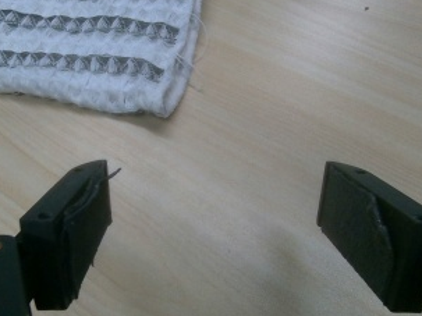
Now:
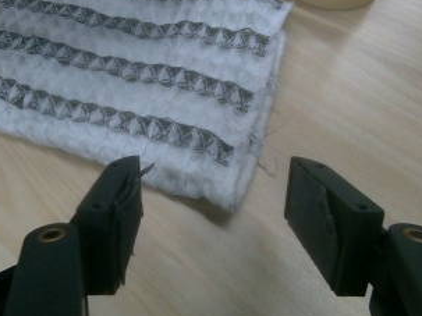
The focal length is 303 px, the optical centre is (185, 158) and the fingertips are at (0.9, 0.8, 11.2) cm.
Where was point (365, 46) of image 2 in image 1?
out of view
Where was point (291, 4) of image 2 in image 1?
out of view
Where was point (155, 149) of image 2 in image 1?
[96, 78]
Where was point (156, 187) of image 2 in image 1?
[101, 110]
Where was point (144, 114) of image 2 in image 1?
[86, 54]
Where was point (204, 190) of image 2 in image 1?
[139, 101]
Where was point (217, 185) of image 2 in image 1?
[148, 94]
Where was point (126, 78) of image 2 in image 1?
[69, 31]
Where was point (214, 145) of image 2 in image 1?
[146, 68]
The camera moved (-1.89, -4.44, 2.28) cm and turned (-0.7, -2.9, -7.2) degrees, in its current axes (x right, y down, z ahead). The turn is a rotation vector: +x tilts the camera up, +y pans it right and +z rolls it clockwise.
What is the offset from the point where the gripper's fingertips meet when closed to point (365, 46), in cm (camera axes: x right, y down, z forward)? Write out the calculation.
Match in image 1: out of view, so can't triangulate
Depth ~ 17.7 cm
Right of the camera = (x - centre x) * depth / focal length = (365 - 185) * 17.7 / 303 = 10.5 cm
Down from the camera = (y - centre y) * depth / focal length = (46 - 158) * 17.7 / 303 = -6.5 cm
From the fingertips = (right, down, depth) - fingertips = (10.5, -6.5, 17.7) - (0.9, 0.8, 11.2) = (9.6, -7.3, 6.5) cm
If I closed now, would that point be between the fingertips? no
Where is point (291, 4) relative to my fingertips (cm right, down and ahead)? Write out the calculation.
Match in image 1: out of view, so can't triangulate
Depth ~ 17.2 cm
Right of the camera = (x - centre x) * depth / focal length = (291 - 185) * 17.2 / 303 = 6.0 cm
Down from the camera = (y - centre y) * depth / focal length = (4 - 158) * 17.2 / 303 = -8.7 cm
From the fingertips = (right, down, depth) - fingertips = (6.0, -8.7, 17.2) - (0.9, 0.8, 11.2) = (5.1, -9.5, 6.0) cm
If I closed now, would that point be between the fingertips? no
